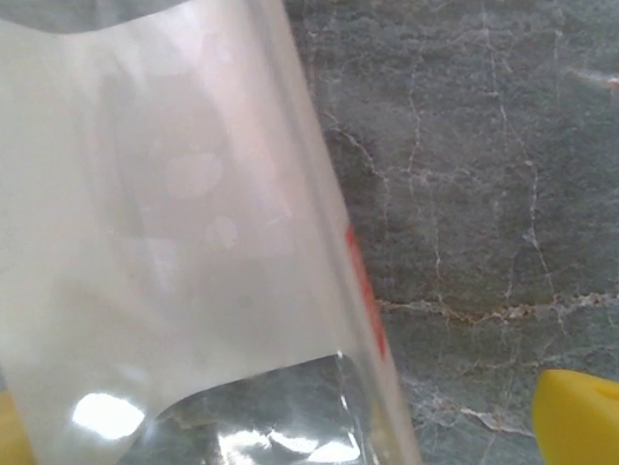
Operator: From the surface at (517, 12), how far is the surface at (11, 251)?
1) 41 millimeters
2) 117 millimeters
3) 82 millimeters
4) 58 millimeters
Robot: 2
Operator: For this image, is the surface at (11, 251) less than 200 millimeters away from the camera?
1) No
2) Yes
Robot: 2
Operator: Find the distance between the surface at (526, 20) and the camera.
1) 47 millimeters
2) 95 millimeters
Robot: 2
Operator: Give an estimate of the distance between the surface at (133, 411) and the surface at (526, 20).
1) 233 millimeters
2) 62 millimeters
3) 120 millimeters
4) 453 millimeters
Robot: 3
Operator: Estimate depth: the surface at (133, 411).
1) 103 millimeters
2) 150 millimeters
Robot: 1
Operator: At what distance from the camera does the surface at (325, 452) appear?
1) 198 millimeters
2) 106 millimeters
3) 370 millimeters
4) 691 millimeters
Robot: 2
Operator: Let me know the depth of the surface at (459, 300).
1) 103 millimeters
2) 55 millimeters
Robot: 1
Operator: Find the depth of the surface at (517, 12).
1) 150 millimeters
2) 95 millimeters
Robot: 2
